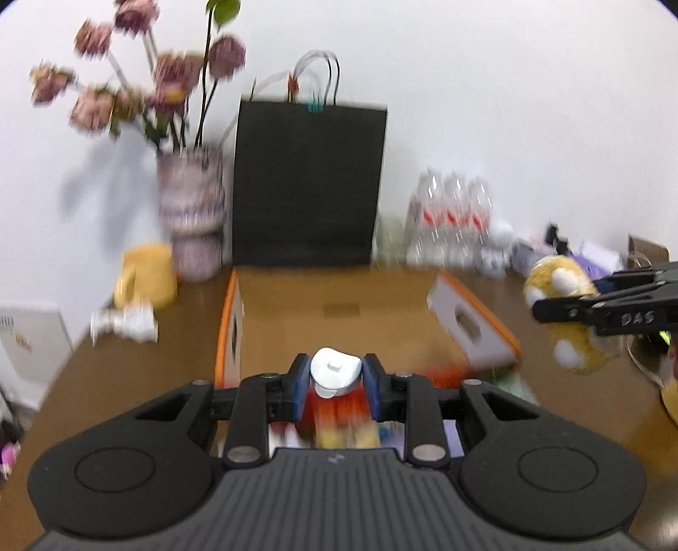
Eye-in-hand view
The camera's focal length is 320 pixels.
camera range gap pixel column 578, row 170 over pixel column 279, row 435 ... 436 mm
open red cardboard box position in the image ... column 339, row 313
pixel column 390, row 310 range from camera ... 519 mm
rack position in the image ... no rack in this image
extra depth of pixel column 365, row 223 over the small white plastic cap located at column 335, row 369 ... 423 mm
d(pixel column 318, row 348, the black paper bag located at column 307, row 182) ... 277 mm
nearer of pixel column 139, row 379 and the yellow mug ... pixel column 139, row 379
